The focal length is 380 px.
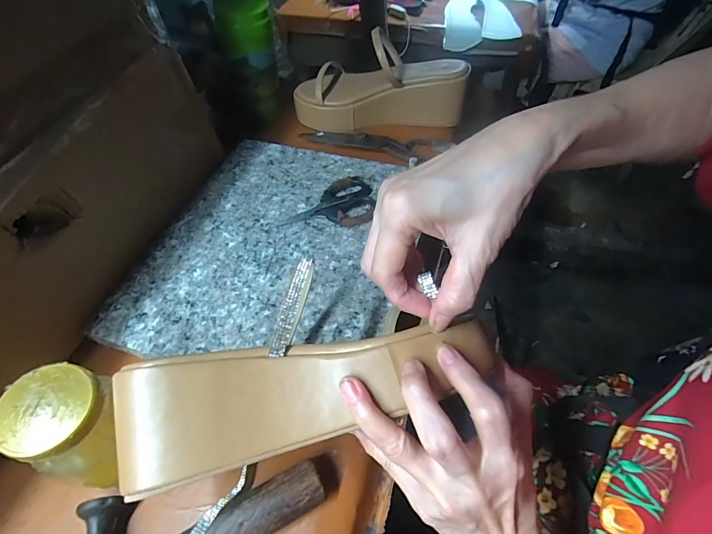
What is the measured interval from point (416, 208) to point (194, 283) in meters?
0.258

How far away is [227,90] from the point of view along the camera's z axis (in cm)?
52.2

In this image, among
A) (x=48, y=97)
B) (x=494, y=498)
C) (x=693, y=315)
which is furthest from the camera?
(x=693, y=315)

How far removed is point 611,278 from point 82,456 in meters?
1.221

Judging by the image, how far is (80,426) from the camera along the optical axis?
227 millimetres

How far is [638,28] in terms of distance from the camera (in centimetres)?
109.4

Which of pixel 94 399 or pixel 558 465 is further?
pixel 558 465

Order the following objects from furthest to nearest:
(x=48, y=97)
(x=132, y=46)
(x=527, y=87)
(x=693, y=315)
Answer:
(x=527, y=87)
(x=693, y=315)
(x=132, y=46)
(x=48, y=97)

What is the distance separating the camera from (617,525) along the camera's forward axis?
0.252m

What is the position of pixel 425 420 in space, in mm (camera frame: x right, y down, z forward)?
(35, 76, 191)

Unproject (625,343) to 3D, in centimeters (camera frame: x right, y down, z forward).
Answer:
(67.7, 19.2, 96.3)

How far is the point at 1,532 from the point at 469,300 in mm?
363

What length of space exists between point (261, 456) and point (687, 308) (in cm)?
119.0

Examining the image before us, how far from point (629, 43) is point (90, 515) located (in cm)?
155.8

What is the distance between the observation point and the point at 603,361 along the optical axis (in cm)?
93.1

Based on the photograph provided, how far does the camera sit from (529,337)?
0.985 m

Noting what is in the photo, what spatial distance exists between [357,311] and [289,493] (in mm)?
148

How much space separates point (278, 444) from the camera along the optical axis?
0.706ft

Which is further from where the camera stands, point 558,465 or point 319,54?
point 319,54

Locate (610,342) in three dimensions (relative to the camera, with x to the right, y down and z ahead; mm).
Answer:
(644, 190, 969)

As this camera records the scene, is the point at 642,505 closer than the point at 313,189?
Yes

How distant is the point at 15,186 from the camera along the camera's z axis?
10.70 inches

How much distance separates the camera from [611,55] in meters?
1.156
